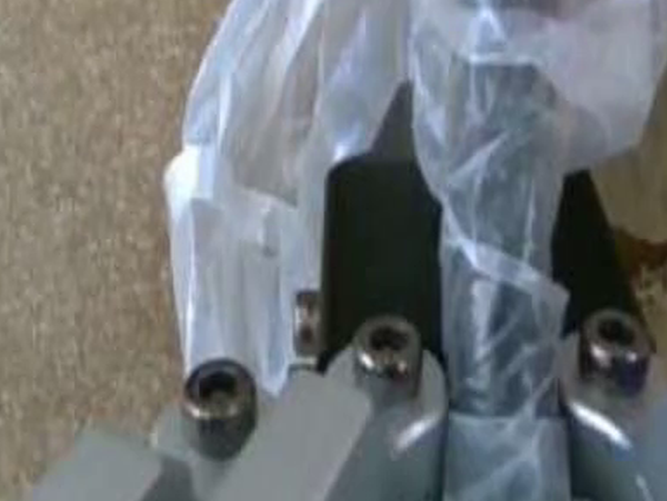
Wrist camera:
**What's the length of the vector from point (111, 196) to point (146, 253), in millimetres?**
25 mm

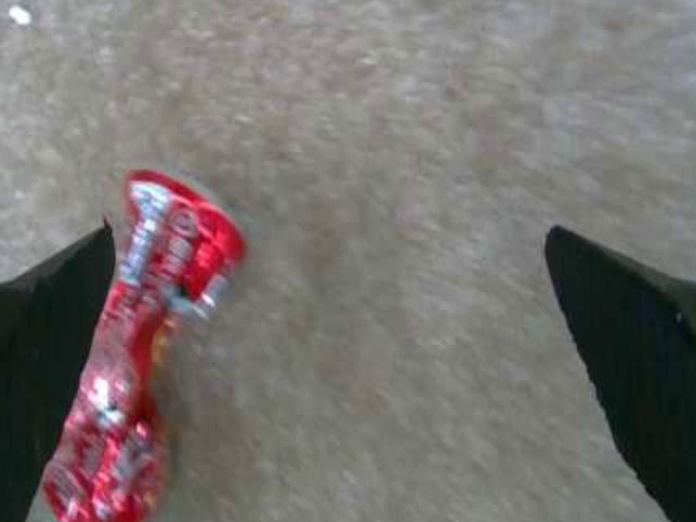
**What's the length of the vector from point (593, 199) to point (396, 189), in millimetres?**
75 mm

